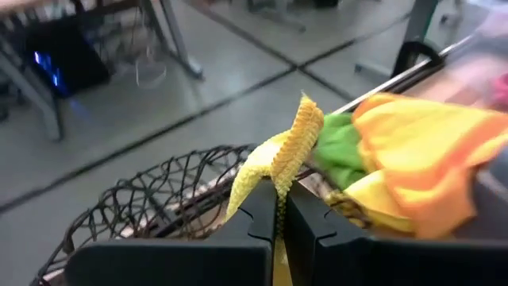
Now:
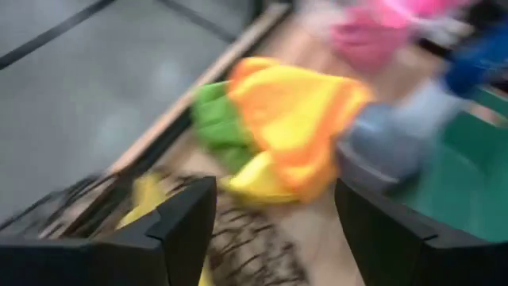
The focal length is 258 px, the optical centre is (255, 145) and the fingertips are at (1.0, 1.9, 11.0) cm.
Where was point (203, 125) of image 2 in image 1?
[322, 144]
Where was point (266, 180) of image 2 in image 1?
[375, 196]
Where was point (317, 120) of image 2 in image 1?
[449, 146]
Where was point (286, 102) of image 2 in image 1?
[413, 129]
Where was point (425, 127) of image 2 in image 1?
out of view
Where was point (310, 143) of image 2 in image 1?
[437, 169]
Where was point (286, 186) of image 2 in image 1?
[397, 207]
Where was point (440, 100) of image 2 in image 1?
out of view
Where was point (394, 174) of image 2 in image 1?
out of view
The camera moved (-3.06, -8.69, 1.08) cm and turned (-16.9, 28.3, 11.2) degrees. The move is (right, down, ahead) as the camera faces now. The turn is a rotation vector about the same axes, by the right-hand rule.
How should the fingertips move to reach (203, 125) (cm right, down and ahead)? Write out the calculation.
Match in image 1: (322, 144)
Lens distortion: small
Without the rotation = (322, 144) rotated by (16.9, -28.3, -11.2) degrees = (182, 64)
Disparity in y = 64 - 125 = -61 px
Pixels from centre = 64 - 145 = -81 px
Depth = (focal length · move down - pixels from centre · move ahead) / disparity = (258 · (-8.69) - (-81) · 1.08) / (-61) = (-2242.02 - (-87.48)) / (-61) = -2154.54 / (-61) = 35.3 cm
Right of the camera = (x - centre x) · depth / focal length = (203 - 255) · 35.3 / 258 = -7.1 cm
Down from the camera = (y - centre y) · depth / focal length = (125 - 145) · 35.3 / 258 = -2.7 cm
Offset = (right, down, depth) - fingertips = (-7.1, -2.7, 35.3) - (1.0, 1.9, 11.0) = (-8.1, -4.6, 24.3) cm
Between the fingers? no
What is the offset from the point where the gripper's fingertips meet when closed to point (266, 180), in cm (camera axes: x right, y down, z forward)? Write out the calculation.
Match in image 1: (375, 196)
Lens distortion: small
Without the rotation = (375, 196) rotated by (16.9, -28.3, -11.2) degrees = (239, 107)
Disparity in y = 107 - 180 = -73 px
Pixels from centre = 107 - 145 = -38 px
Depth = (focal length · move down - pixels from centre · move ahead) / disparity = (258 · (-8.69) - (-38) · 1.08) / (-73) = (-2242.02 - (-41.04)) / (-73) = -2200.98 / (-73) = 30.2 cm
Right of the camera = (x - centre x) · depth / focal length = (266 - 255) · 30.2 / 258 = 1.3 cm
Down from the camera = (y - centre y) · depth / focal length = (180 - 145) · 30.2 / 258 = 4.1 cm
Offset = (right, down, depth) - fingertips = (1.3, 4.1, 30.2) - (1.0, 1.9, 11.0) = (0.3, 2.2, 19.2) cm
Between the fingers? no
